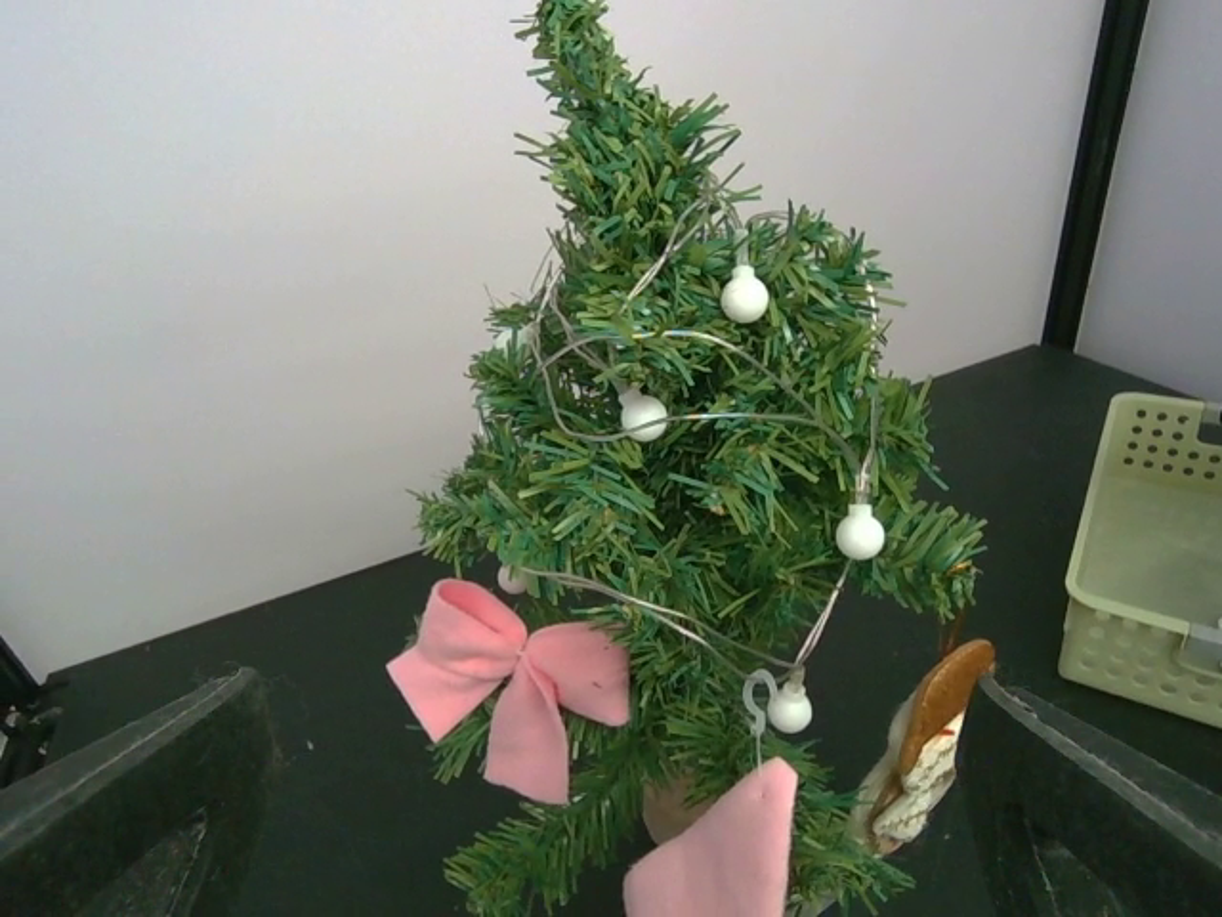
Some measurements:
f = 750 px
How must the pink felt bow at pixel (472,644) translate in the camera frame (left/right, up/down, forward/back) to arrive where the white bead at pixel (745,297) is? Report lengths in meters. right by 0.102, up by 0.130, back by 0.073
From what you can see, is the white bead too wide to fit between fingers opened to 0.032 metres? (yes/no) no
